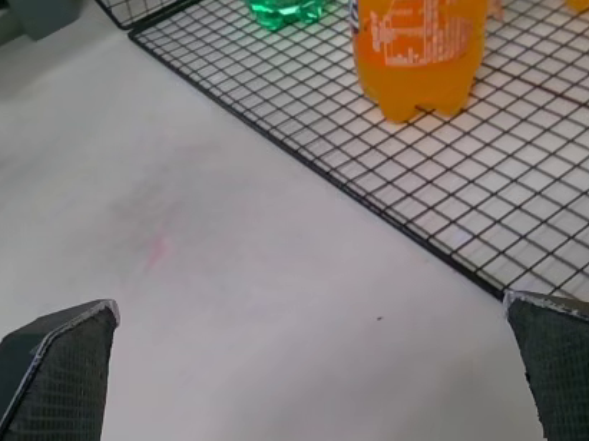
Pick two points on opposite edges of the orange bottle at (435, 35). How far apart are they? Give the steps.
Physical size ≈ 6.0 cm
Opposite edges: (353, 35), (483, 35)
Size in the image = 483 - 353 = 130 px
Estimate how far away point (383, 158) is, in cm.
28.0
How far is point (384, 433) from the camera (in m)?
0.188
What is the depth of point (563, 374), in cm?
8.5
